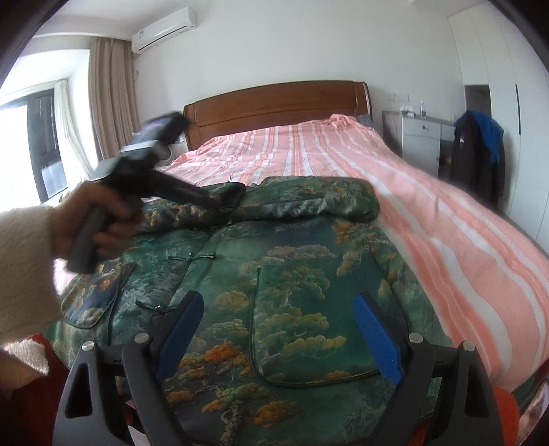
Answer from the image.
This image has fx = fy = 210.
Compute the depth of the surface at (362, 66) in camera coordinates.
152.1 cm.
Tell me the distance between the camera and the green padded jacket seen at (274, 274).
23.0 cm.
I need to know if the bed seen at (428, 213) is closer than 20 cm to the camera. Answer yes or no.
No.
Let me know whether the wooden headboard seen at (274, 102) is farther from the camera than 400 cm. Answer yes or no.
No.
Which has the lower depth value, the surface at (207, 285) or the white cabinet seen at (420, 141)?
The surface at (207, 285).
